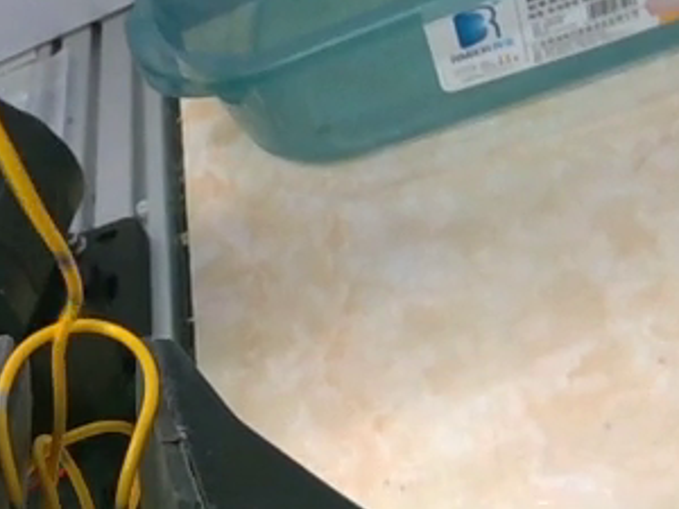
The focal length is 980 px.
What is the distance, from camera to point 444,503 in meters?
0.34

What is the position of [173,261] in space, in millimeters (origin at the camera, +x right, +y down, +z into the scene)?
(-78, 3, 453)

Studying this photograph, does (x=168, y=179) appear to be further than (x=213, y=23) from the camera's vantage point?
No

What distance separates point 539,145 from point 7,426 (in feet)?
1.11

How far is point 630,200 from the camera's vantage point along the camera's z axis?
394mm

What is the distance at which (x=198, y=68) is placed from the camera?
39.3cm

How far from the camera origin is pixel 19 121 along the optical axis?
1.074 ft

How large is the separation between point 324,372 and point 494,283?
0.07m

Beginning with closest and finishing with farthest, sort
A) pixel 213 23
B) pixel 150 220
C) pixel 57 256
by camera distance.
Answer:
1. pixel 57 256
2. pixel 150 220
3. pixel 213 23

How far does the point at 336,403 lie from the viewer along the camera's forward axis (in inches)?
14.69

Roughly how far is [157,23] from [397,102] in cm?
11.4

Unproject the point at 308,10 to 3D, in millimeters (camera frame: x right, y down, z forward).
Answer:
(-18, -138, 557)

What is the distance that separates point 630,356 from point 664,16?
0.14 metres

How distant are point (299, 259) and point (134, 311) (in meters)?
0.08

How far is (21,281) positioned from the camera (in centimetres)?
31.3

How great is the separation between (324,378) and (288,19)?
0.25 m

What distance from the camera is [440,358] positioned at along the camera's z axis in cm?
37.3

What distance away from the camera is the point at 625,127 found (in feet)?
1.37

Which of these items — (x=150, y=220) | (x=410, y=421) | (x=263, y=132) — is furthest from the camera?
(x=150, y=220)

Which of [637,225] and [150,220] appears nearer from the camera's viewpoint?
[637,225]

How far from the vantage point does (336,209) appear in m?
0.44

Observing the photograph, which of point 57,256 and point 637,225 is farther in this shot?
point 637,225

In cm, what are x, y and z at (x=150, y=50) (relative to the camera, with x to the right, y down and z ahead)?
(-8.2, -8.9, 41.7)
